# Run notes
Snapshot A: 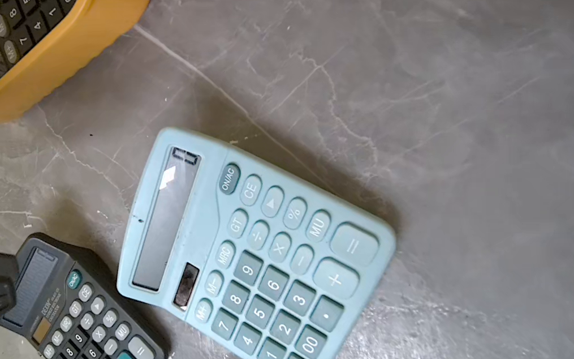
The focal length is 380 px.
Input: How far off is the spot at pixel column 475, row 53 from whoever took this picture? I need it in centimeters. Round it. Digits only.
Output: 21
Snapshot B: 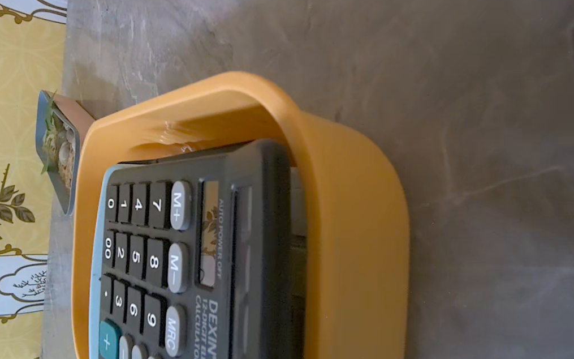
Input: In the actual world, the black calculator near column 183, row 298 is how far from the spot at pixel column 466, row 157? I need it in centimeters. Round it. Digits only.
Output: 11
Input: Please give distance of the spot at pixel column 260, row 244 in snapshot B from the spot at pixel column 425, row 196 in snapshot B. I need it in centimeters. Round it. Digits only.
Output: 8
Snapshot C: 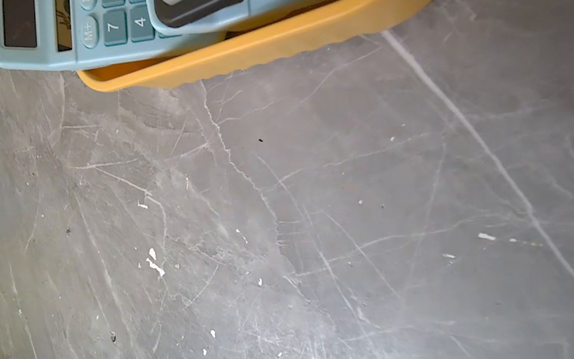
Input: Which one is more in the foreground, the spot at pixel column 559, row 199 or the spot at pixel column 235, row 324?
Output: spot at pixel column 559, row 199
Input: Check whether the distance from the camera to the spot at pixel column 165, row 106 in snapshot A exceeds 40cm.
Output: Nope.
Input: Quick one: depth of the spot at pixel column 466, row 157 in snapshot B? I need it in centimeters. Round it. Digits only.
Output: 15
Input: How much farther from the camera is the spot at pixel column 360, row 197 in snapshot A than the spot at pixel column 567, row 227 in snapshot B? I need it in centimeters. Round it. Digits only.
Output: 11
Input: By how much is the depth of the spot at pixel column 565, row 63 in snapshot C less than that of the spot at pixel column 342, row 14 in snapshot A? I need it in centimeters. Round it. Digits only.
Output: 4
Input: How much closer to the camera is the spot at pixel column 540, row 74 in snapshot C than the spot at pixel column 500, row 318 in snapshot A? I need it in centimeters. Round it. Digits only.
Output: 3
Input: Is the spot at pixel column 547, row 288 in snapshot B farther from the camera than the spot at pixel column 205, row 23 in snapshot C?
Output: Nope.
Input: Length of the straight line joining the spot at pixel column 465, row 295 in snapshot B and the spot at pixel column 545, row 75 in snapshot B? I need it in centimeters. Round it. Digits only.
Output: 7
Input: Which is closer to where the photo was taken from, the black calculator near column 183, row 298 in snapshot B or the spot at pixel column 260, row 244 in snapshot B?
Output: spot at pixel column 260, row 244 in snapshot B
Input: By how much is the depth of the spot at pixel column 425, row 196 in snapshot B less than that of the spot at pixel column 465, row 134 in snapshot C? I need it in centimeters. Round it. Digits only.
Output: 5
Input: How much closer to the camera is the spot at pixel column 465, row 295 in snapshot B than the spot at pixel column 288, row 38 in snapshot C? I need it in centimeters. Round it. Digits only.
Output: 3
